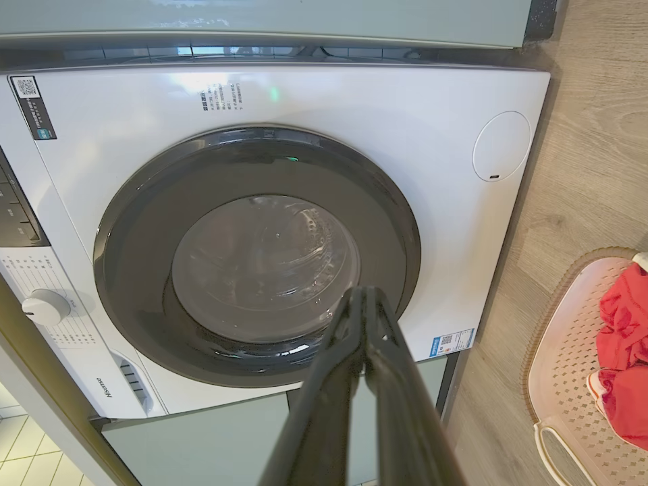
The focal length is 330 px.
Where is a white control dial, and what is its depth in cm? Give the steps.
Pixel: (46, 306)
Opposite edges: (32, 293), (60, 321)
Apparent size = √((60 - 32)² + (321 - 293)²) = 40 px
Physical size ≈ 5.6 cm
Depth = focal length × physical size / apparent size = 330 × 5.6 / 40 = 46.2 cm
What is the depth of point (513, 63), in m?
0.506
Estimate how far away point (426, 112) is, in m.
0.478
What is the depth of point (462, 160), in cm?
53.3
